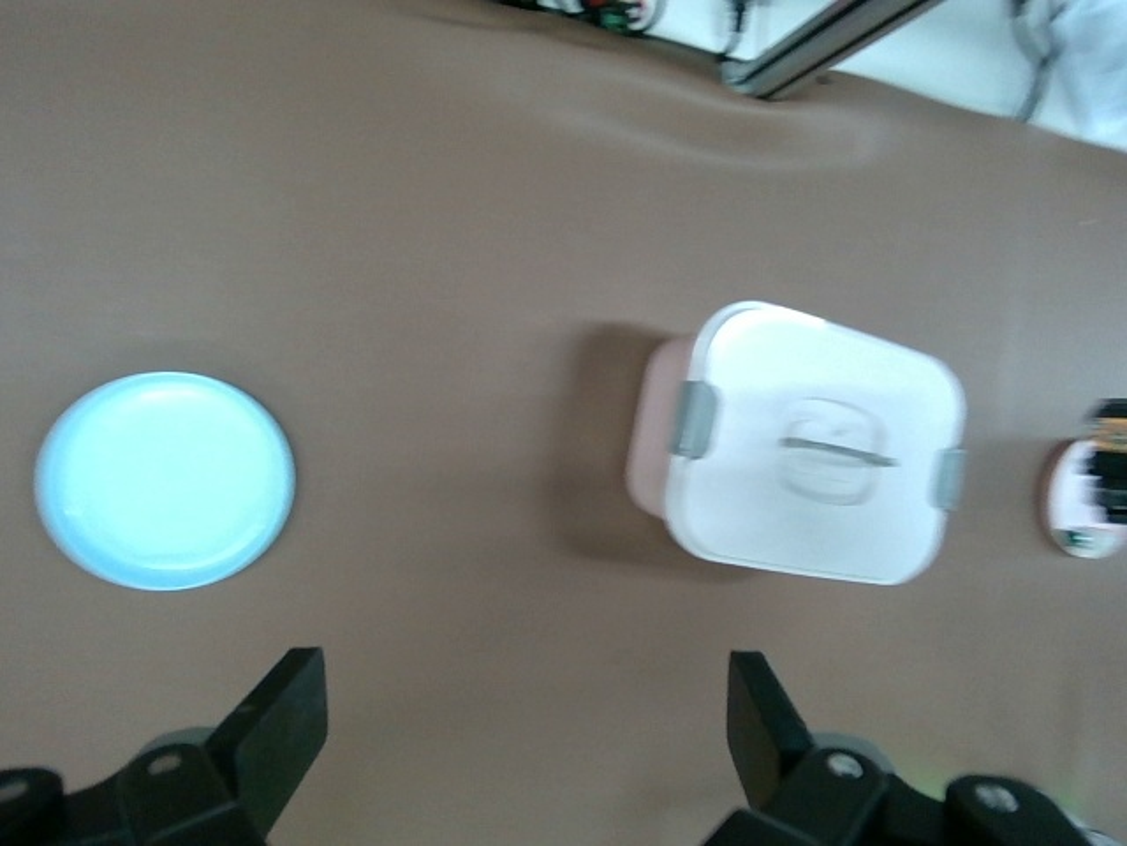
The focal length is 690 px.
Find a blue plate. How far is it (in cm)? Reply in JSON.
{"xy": [166, 471], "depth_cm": 58.4}
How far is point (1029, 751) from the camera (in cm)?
101.4
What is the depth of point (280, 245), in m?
0.610
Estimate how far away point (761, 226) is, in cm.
79.3
